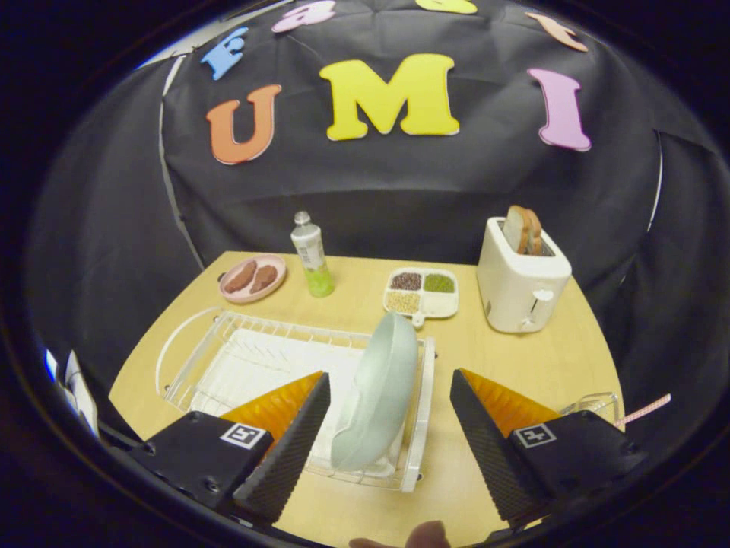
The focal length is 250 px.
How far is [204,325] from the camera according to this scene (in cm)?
50.1

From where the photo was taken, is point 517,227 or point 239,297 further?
point 239,297

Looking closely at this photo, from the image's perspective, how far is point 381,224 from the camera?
0.674 meters

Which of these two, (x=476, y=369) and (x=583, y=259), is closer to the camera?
(x=476, y=369)

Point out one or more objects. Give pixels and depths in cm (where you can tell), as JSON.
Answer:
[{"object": "white toaster", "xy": [520, 285], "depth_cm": 35.3}, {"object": "white wire dish rack", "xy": [204, 354]}, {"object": "pale green plate", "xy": [376, 396]}, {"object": "small clear wire basket", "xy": [596, 402]}, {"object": "bottle", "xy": [312, 255], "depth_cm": 49.7}, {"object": "wooden table", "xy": [547, 358], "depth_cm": 35.5}]

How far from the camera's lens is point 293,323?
0.505m

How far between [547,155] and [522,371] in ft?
1.954

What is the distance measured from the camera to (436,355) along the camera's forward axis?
1.333ft

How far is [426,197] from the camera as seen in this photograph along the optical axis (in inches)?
23.42

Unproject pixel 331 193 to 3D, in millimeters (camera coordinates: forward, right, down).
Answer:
(644, -98, -254)

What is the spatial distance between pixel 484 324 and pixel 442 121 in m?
0.551

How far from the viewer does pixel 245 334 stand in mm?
472

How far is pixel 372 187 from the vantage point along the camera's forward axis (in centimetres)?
61.1

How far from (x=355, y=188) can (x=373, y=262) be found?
246 millimetres

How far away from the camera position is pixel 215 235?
0.829m

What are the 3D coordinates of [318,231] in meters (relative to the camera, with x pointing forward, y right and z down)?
(0.484, -0.094, -0.097)

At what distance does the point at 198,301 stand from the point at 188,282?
0.460m

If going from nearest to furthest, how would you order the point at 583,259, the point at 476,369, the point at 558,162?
the point at 476,369 < the point at 558,162 < the point at 583,259
